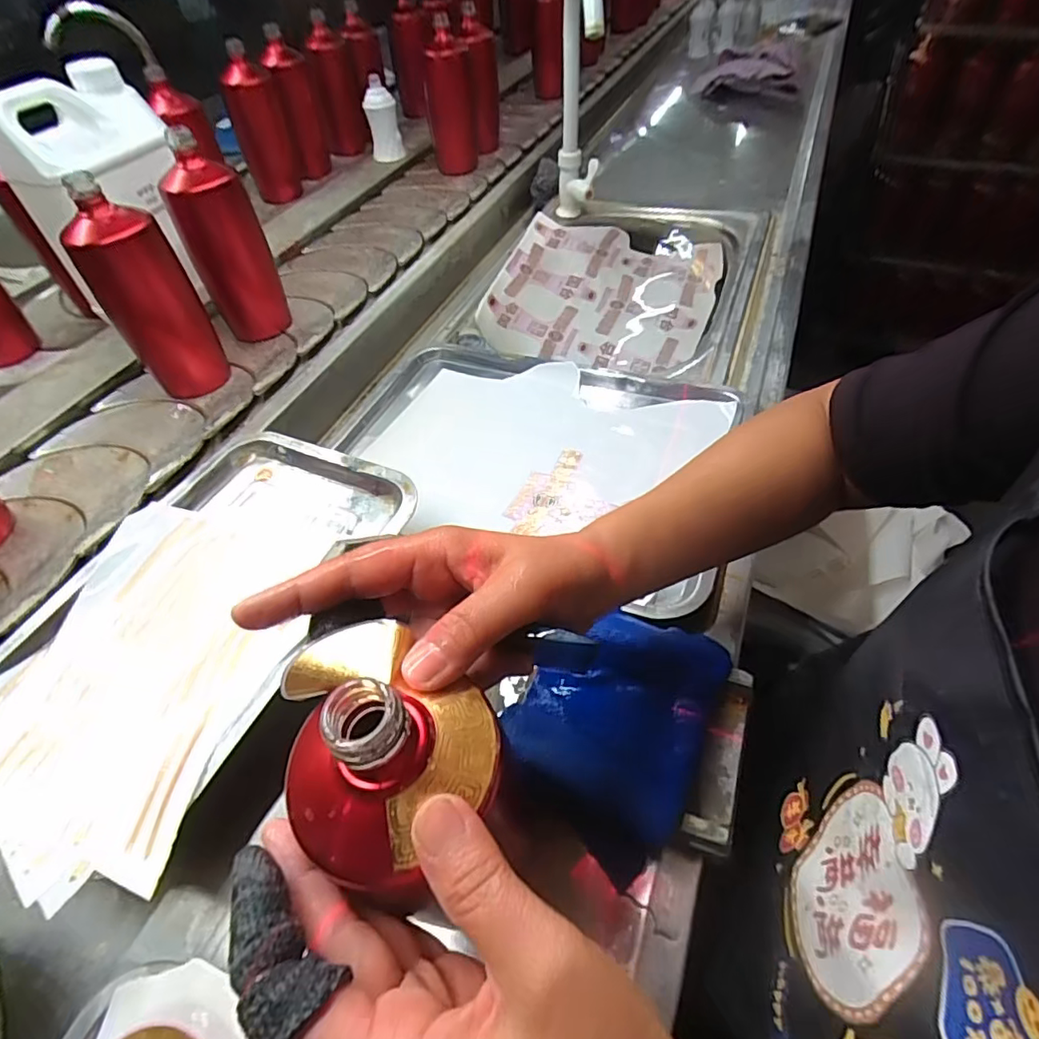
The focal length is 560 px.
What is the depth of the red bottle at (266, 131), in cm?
95.6
